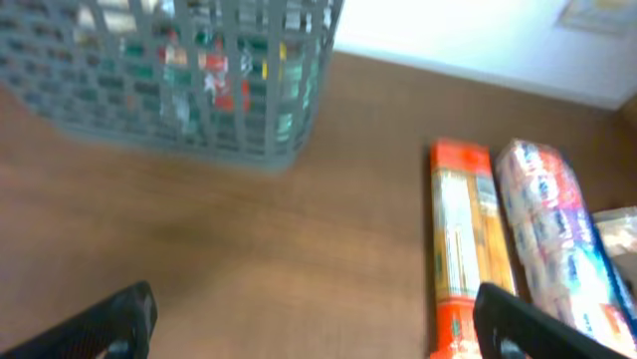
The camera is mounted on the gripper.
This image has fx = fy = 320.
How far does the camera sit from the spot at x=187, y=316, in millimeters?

About 304 millimeters

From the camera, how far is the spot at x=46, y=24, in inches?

About 10.6 inches

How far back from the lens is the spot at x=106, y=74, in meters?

About 0.303 meters

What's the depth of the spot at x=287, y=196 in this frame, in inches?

About 15.9 inches

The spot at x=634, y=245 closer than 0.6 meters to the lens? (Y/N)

Y

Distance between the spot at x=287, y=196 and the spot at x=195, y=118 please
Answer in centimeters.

About 14.1 centimeters

